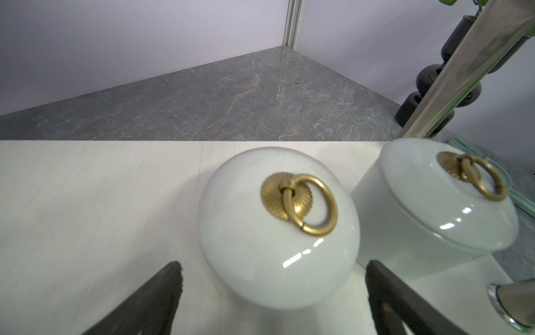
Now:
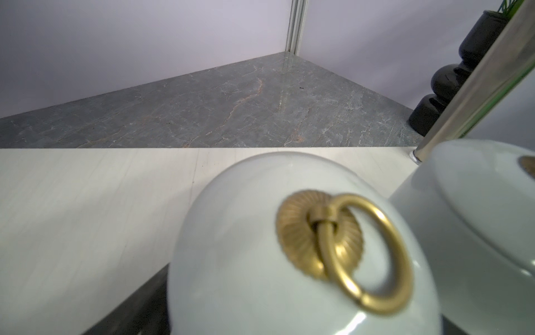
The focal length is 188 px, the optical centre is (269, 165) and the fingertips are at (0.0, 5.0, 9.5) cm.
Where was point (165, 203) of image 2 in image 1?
[177, 187]
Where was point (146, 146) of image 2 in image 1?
[154, 138]
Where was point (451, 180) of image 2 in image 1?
[391, 169]
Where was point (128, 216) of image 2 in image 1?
[148, 197]
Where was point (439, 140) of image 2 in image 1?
[409, 135]
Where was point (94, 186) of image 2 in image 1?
[117, 173]
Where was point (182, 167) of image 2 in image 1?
[190, 158]
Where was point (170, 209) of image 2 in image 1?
[181, 192]
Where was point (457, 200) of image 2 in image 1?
[392, 182]
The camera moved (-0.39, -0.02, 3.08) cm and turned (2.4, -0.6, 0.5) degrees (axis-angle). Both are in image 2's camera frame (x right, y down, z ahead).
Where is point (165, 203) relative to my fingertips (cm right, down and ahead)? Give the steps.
Same point in image 1: (177, 187)
Lens distortion: small
Without the rotation = (177, 187) rotated by (-2.4, 0.6, -0.5) degrees = (179, 196)
Parallax in x = 179 - 165 = 14 px
Pixels from centre = 179 - 269 = -90 px
Depth = (focal length * move right - pixels from centre * move ahead) / parallax = (188 * (-0.39) - (-90) * 3.08) / 14 = (-73.32 - (-277.2)) / 14 = 203.88 / 14 = 14.6 cm
Right of the camera ≈ -8.1 cm
Down from the camera ≈ 2.8 cm
From the fingertips = (right, down, depth) - fingertips = (-8.1, 2.8, 14.6) - (0.0, 5.0, 9.5) = (-8.1, -2.2, 5.1) cm
Would the fingertips close on that exact spot? no
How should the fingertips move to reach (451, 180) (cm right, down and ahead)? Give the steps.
Same point in image 1: (391, 169)
Lens distortion: small
Without the rotation = (391, 169) rotated by (-2.4, 0.6, -0.5) degrees = (394, 176)
Parallax in x = 394 - 451 = -57 px
Pixels from centre = 394 - 269 = 125 px
Depth = (focal length * move right - pixels from centre * move ahead) / parallax = (188 * (-0.39) - 125 * 3.08) / (-57) = (-73.32 - 385) / (-57) = -458.32 / (-57) = 8.0 cm
Right of the camera = (x - centre x) * depth / focal length = (451 - 269) * 8.0 / 188 = 7.7 cm
Down from the camera = (y - centre y) * depth / focal length = (180 - 165) * 8.0 / 188 = 0.6 cm
From the fingertips = (right, down, depth) - fingertips = (7.7, 0.6, 8.0) - (0.0, 5.0, 9.5) = (7.7, -4.4, -1.5) cm
Would the fingertips close on that exact spot? no
